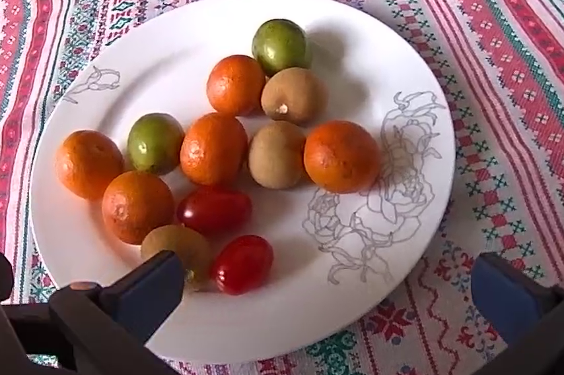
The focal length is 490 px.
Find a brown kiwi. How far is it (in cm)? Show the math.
Position in the image: (294, 96)
Endpoints: (263, 88), (326, 101)
Size in pixels = sqrt((326 - 263)^2 + (101 - 88)^2) = 64 px
Physical size: about 2.9 cm
Distance = focal length * physical size / size in pixels = 490 * 2.9 / 64 = 22.2 cm
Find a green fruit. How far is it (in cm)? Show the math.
Position in the image: (280, 45)
Endpoints: (252, 52), (307, 39)
Size in pixels = sqrt((307 - 252)^2 + (52 - 39)^2) = 57 px
Physical size: about 2.7 cm
Distance = focal length * physical size / size in pixels = 490 * 2.7 / 57 = 23.2 cm
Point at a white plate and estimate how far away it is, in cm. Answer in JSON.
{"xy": [342, 251], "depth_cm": 19.1}
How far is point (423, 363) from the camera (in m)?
0.172
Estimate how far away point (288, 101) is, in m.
0.219
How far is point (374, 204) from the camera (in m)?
0.203
